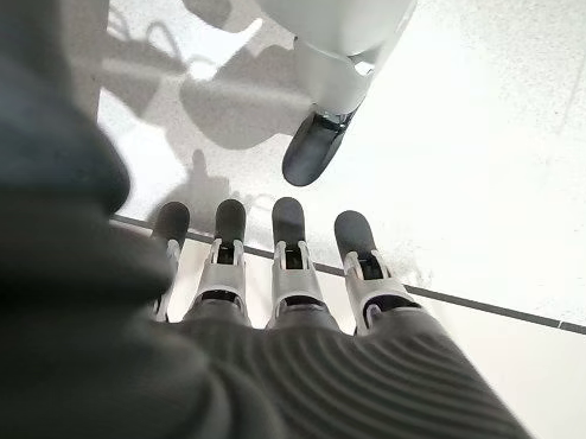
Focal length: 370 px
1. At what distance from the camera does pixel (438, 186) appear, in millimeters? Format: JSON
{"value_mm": 575}
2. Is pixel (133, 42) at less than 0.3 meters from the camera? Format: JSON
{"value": false}
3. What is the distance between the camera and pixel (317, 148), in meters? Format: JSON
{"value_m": 0.531}
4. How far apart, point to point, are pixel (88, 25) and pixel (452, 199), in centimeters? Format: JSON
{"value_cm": 61.3}
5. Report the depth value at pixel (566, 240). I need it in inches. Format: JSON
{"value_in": 23.6}
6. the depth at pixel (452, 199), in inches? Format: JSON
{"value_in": 22.8}
